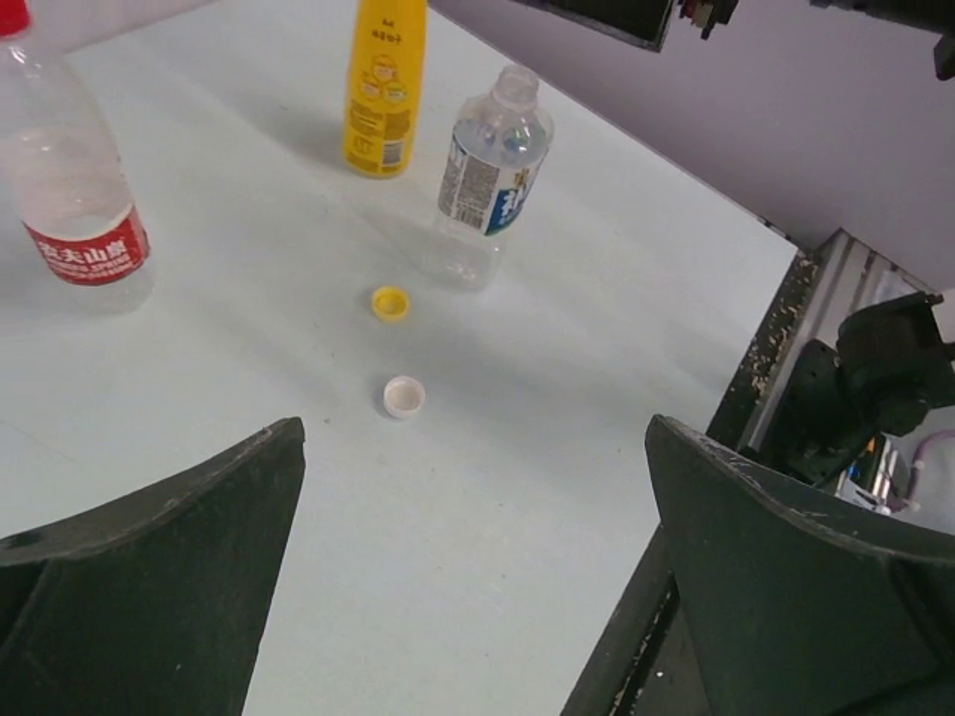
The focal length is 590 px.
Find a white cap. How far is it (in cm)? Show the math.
Position in the image: (403, 396)
Edges: (384, 397), (424, 397)
Size in pixels = 424 − 384 = 40 px
True size ≈ 3.1 cm
Distance = focal length × true size / size in pixels = 590 × 3.1 / 40 = 45.7 cm
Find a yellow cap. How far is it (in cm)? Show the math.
Position in the image: (390, 302)
Edges: (372, 304), (409, 304)
Size in pixels = 409 − 372 = 37 px
True size ≈ 3.1 cm
Distance = focal length × true size / size in pixels = 590 × 3.1 / 37 = 49.4 cm
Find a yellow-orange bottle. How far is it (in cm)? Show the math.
Position in the image: (382, 96)
Edges: (348, 83), (420, 90)
Size in pixels = √((420 − 348)² + (90 − 83)²) = 72 px
True size ≈ 6.2 cm
Distance = focal length × true size / size in pixels = 590 × 6.2 / 72 = 50.8 cm
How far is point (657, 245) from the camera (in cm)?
62.7
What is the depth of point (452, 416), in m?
0.461
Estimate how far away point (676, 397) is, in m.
0.525
